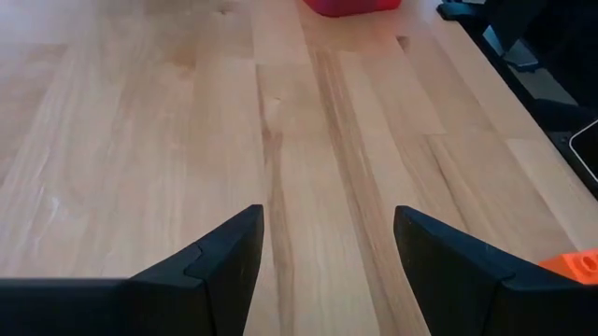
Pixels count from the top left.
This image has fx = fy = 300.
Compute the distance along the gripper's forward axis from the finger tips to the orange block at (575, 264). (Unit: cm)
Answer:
Something like 3.5 cm.
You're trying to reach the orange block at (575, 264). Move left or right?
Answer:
Going by the photo, right.
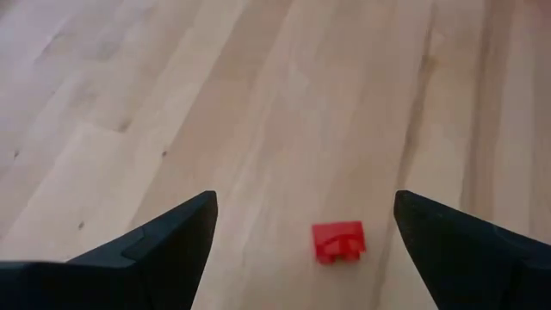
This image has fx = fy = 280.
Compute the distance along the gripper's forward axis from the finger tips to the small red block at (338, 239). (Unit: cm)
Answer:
Something like 6.7 cm.
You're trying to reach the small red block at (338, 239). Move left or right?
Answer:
Going by the photo, right.
